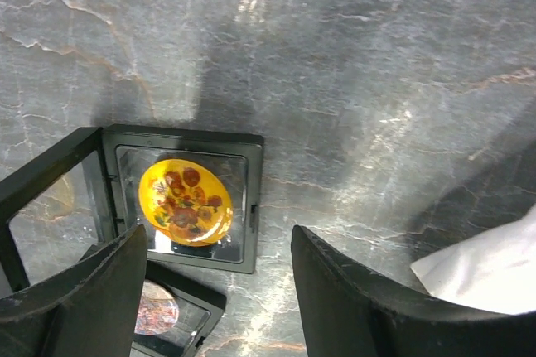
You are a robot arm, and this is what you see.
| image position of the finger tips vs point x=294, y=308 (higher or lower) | higher |
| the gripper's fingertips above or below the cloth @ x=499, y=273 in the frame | above |
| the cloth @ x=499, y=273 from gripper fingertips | 10.3cm |
